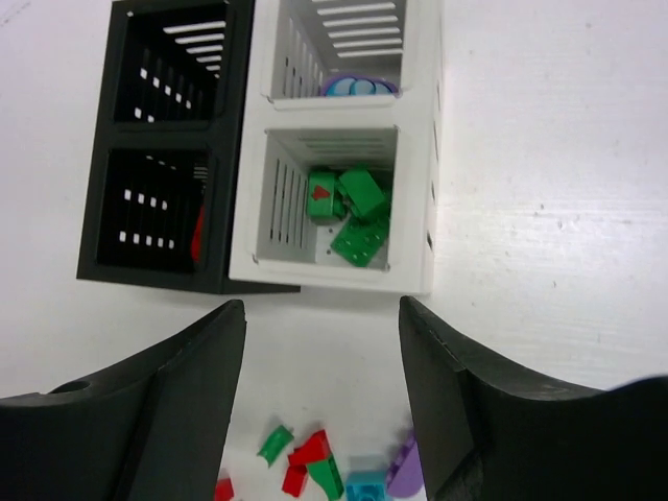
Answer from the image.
the white container near column 297, row 130 distance to camera (cm):
23.1
end effector lateral offset to the white container near column 297, row 130 (cm; count left as positive):
+1.5
fingertips to the black container near column 140, row 234 along approach axis (cm):
12.3
lateral correction for the black container near column 140, row 234:
left
